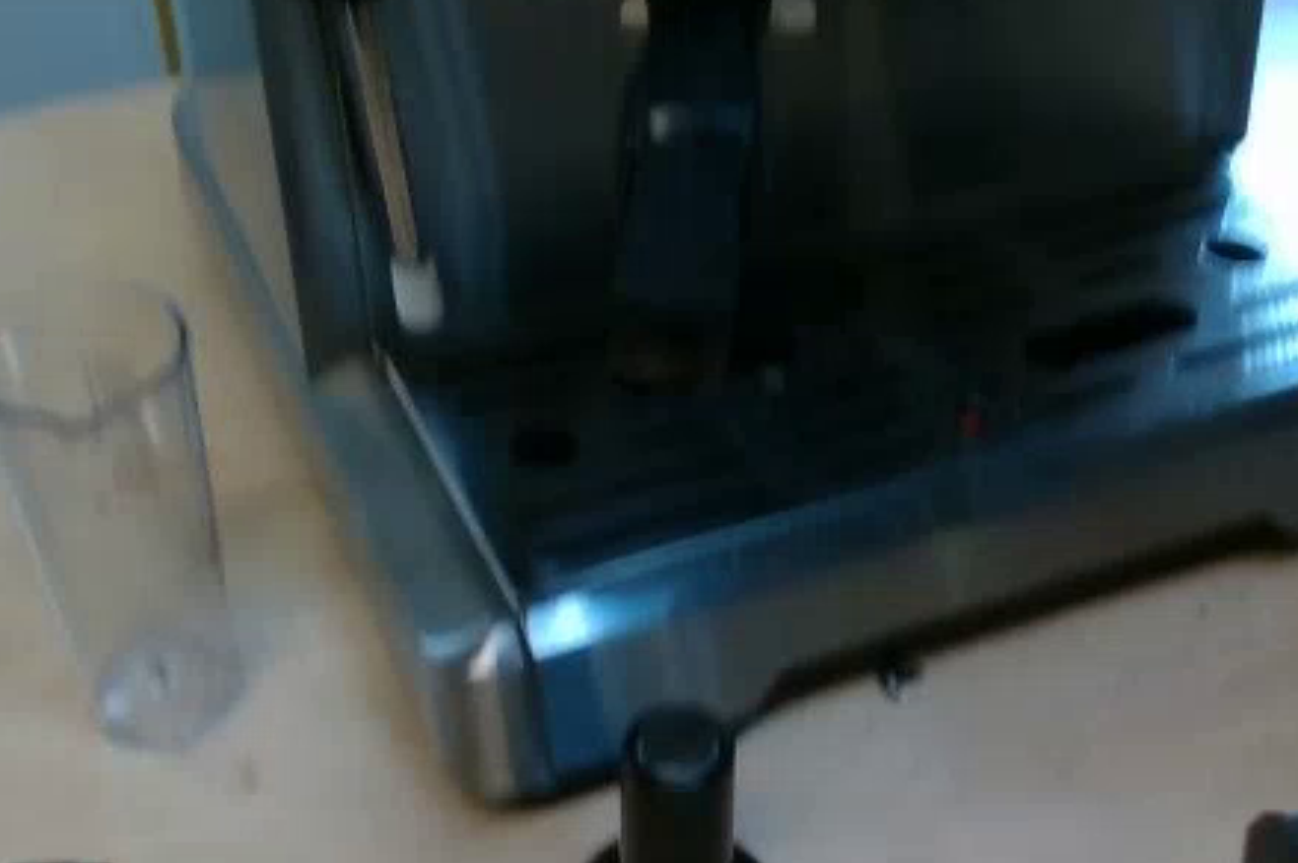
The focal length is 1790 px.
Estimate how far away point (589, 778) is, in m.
0.462
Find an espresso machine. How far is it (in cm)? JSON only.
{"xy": [770, 282], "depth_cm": 52.7}
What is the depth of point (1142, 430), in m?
0.478
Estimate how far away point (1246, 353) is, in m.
0.500
